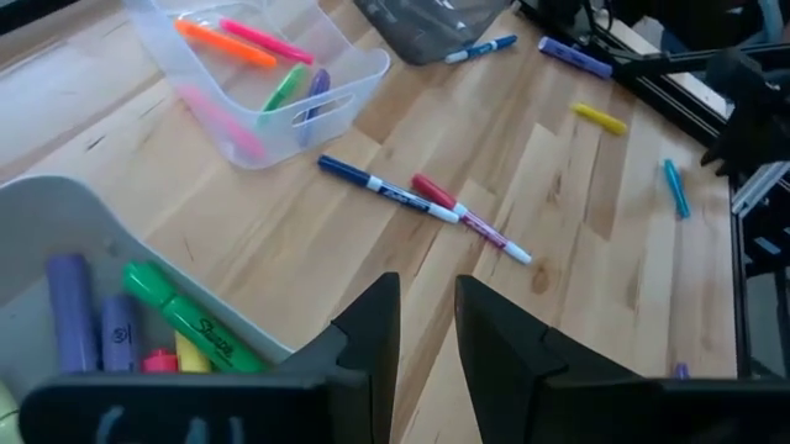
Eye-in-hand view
Q1. Approach-axis distance from fingertips to the white bin at (74,234), please. No need to be exact.
A1. Roughly 5 in.

Q2. The white bin at (74,234): left or right of the hand?
A2. Left.

